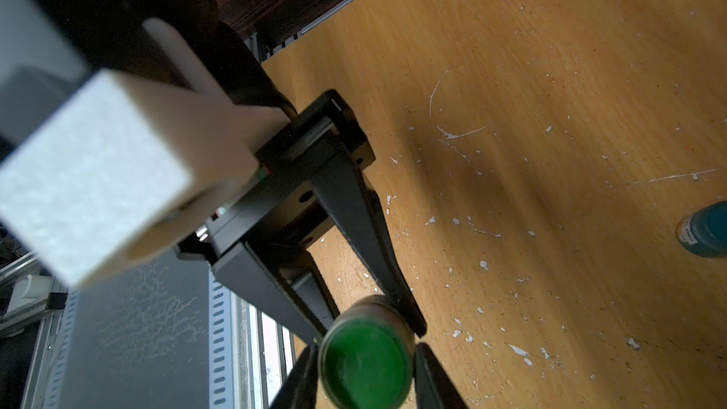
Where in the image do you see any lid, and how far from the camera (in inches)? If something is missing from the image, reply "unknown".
365,371, 3.4 in
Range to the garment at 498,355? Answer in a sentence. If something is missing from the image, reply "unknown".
unknown
